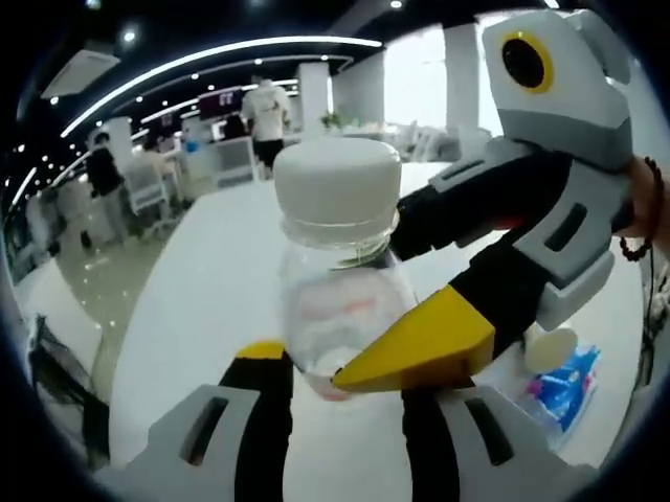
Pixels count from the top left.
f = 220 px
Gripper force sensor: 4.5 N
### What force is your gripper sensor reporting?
The gripper force sensor is reporting 4.5 N.

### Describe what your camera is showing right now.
A clear bottle stands among grey, black and yellow gripper parts over a white table, with people and chairs in a large room behind.

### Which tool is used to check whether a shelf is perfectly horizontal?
A spirit level

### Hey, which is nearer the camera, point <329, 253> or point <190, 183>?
Should be point <329, 253>.

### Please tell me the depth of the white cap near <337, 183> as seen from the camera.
Approximately 0.05 m.

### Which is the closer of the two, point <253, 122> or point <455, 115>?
That's point <253, 122>.

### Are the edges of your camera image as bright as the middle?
No, the corners of the image are dark, while the middle is much brighter.

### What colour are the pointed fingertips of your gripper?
Yellow

